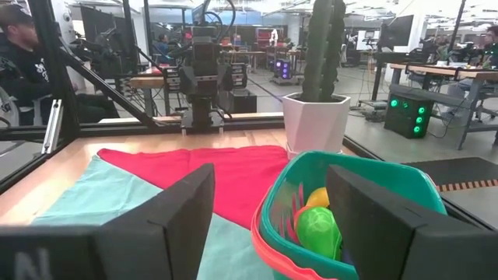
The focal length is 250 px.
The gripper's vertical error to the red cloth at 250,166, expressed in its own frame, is 0.186 meters down.
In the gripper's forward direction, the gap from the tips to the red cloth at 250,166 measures 0.381 meters.
